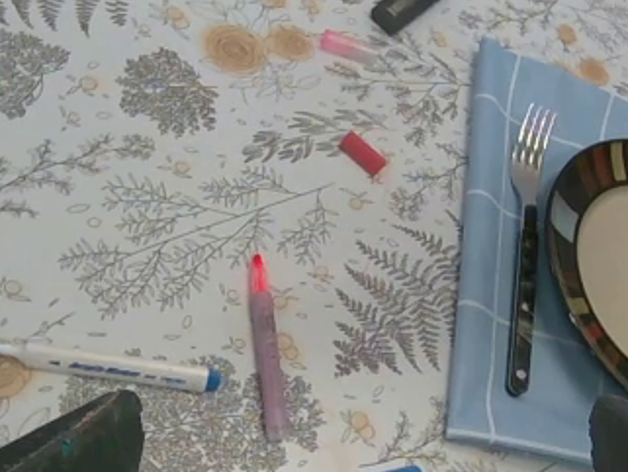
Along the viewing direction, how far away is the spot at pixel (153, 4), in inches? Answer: 19.9 in
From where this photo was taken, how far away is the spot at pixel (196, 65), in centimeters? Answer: 49.4 cm
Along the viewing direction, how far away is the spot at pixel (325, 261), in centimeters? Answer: 45.5 cm
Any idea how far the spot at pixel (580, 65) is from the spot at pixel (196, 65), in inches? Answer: 12.5 in
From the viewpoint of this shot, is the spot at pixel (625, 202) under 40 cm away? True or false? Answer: False
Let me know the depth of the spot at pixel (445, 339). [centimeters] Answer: 45.5 cm
